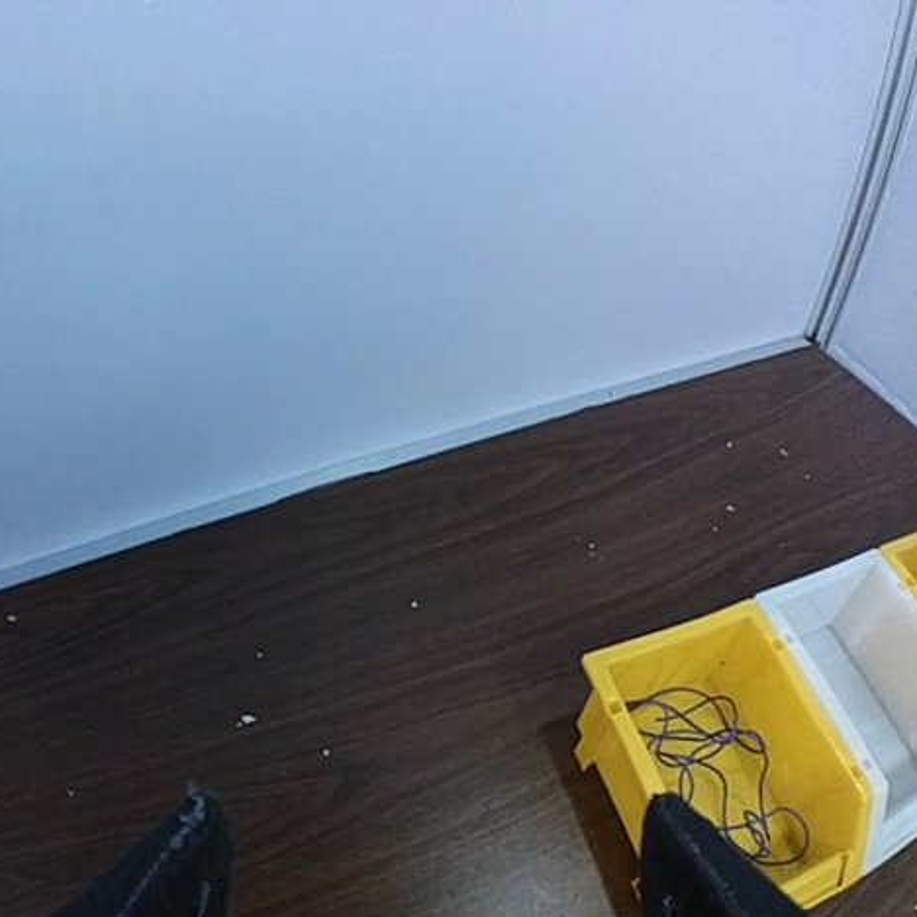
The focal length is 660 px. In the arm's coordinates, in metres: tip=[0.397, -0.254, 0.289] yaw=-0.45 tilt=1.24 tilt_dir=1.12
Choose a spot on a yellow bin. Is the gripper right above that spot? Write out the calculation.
Yellow bin: pixel (731, 655)
Spot straight below the gripper: below the picture
Gap right in the picture ≈ 0.186 m
Gap up in the picture ≈ 0.172 m
Picture right, in the arm's axes = (cos(yaw), sin(yaw)) = (cos(-0.45), sin(-0.45)) = (0.900, -0.435)
Picture up, in the arm's axes = (-sin(yaw), cos(yaw)) = (0.435, 0.900)
Move = gap right × picture right + gap up × picture up = 0.186 × (0.900, -0.435) + 0.172 × (0.435, 0.900) = (0.242, 0.074) m
New position = tip + move = (0.397, -0.254) + (0.242, 0.074) = (0.639, -0.180) m
Length of the move = √(0.242² + 0.074²) = 0.253 m
Lined up (within 0.02 m)? 0.253 ≥ 0.02, so no
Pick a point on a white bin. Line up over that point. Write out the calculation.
White bin: pixel (910, 710)
Spot straight below the gripper: below the picture
Gap right in the picture ≈ 0.328 m
Gap up in the picture ≈ 0.126 m
Picture right, in the arm's axes = (cos(yaw), sin(yaw)) = (cos(-0.45), sin(-0.45)) = (0.900, -0.435)
Picture up, in the arm's axes = (-sin(yaw), cos(yaw)) = (0.435, 0.900)
Move = gap right × picture right + gap up × picture up = 0.328 × (0.900, -0.435) + 0.126 × (0.435, 0.900) = (0.350, -0.029) m
New position = tip + move = (0.397, -0.254) + (0.350, -0.029) = (0.747, -0.283) m
Length of the move = √(0.350² + (-0.029)²) = 0.351 m
Lined up before moving (within 0.02 m)? 0.351 ≥ 0.02, so no
